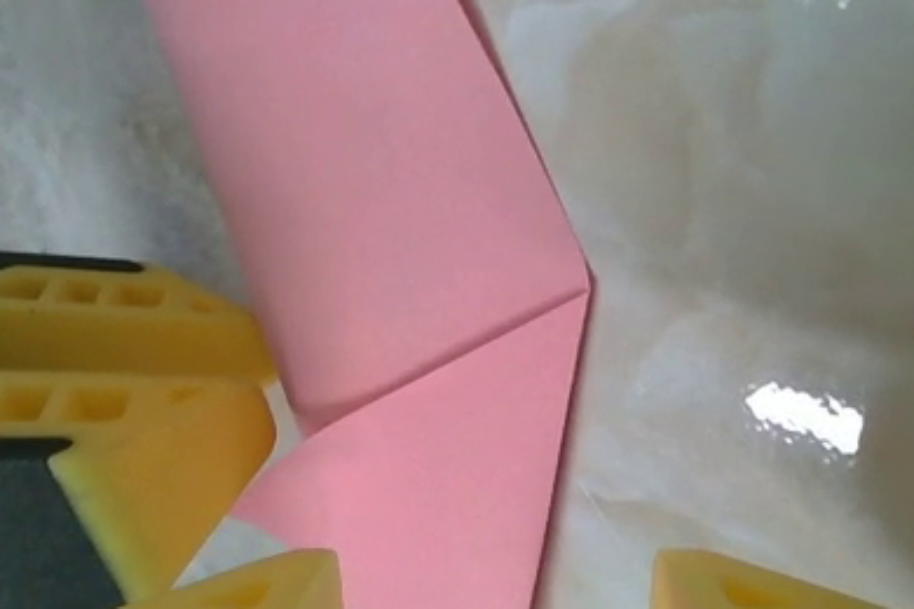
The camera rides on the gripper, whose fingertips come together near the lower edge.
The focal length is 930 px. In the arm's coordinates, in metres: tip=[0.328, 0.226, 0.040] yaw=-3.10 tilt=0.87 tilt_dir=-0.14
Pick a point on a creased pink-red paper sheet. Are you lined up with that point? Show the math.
Creased pink-red paper sheet: at (394, 221)
Spot straight below the gripper: (691, 481)
Error right in the picture ≈ -0.058 m
Error up in the picture ≈ 0.020 m
Picture right, in the arm's axes = (cos(yaw), sin(yaw)) = (cos(-3.10), sin(-3.10)) = (-0.999, -0.042)
Picture up, in the arm's axes = (-sin(yaw), cos(yaw)) = (0.042, -0.999)
Move = error right × picture right + error up × picture up = -0.058 × (-0.999, -0.042) + 0.020 × (0.042, -0.999) = (0.059, -0.018) m
New position = tip + move = (0.328, 0.226) + (0.059, -0.018) = (0.387, 0.208) m
Length of the move = √(0.059² + (-0.018)²) = 0.062 m
Lined up (within 0.02 m)? 0.062 ≥ 0.02, so no
